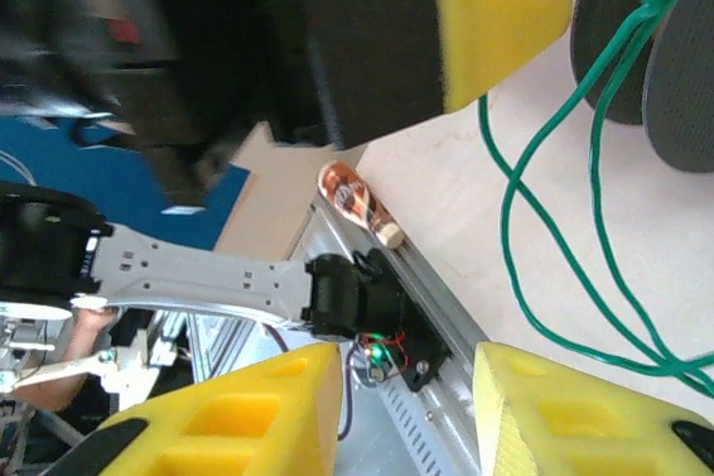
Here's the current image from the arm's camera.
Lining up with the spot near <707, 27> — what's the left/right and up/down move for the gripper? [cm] right 14.9, then up 3.5
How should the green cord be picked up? Grip one strand gently and lift slowly so the loops don't tangle or snag.
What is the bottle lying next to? A metal rail
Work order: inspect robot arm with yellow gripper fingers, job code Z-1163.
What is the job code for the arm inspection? The job code is Z-1163.
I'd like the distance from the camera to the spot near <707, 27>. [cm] 24.3
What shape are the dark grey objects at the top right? They are flat with rounded ends.
